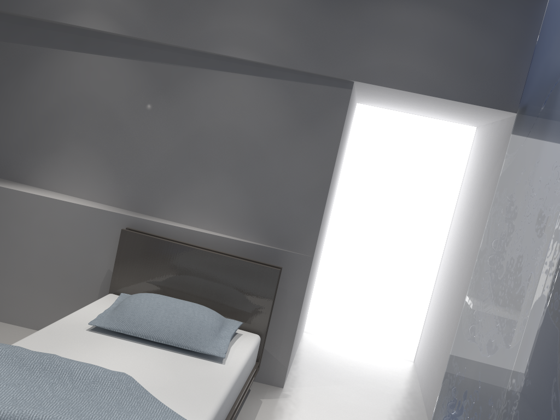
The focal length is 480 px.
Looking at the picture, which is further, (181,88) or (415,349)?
(415,349)

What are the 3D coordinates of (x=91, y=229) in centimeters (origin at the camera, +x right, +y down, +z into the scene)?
(-122, 12, 312)

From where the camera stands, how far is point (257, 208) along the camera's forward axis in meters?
3.08

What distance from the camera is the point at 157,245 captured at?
9.81ft

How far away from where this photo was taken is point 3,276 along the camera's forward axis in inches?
126

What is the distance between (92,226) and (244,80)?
1.35 meters

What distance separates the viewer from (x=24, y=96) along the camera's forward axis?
10.8ft

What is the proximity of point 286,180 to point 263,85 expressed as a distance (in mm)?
601

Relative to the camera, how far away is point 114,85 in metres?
3.17

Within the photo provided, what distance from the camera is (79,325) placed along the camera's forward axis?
250 cm

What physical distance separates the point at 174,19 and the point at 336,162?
1340mm

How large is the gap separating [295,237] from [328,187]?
375 millimetres

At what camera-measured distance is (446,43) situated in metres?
2.78

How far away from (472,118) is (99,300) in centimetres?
274

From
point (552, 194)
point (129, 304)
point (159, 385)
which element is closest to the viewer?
point (552, 194)

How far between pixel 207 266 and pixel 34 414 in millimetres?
1519

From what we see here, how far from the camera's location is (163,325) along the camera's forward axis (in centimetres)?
248

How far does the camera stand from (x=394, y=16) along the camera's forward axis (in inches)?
110

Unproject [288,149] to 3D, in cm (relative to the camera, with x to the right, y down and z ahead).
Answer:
(5, -38, 301)

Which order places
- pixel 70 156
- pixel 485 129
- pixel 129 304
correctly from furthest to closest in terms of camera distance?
pixel 485 129 > pixel 70 156 > pixel 129 304

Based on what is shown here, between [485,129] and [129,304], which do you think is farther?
[485,129]

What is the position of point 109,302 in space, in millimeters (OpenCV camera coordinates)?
(-1009, 546, 2873)
